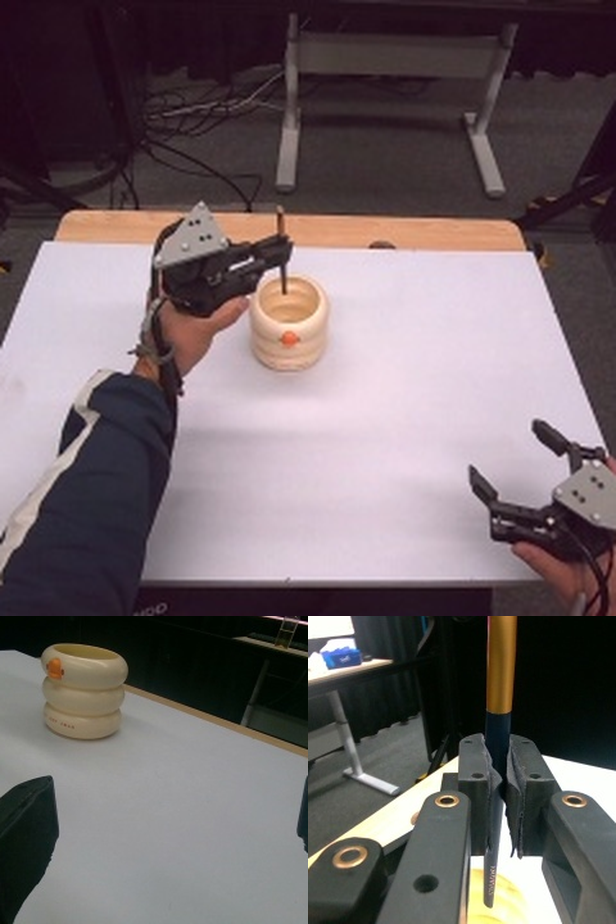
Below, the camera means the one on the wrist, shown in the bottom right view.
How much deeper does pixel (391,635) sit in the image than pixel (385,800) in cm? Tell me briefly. Pixel (391,635) is farther by 64 centimeters.
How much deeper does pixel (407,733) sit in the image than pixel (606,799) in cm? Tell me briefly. Pixel (407,733) is farther by 207 centimeters.
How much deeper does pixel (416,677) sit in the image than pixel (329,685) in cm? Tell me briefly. Pixel (416,677) is farther by 31 centimeters.
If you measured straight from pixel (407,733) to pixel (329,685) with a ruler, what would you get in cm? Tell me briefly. Around 144 centimeters, point to point.
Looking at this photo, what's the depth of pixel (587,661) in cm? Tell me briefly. About 81 centimeters.
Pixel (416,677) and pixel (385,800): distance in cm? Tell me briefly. Straight line: 73 centimeters.
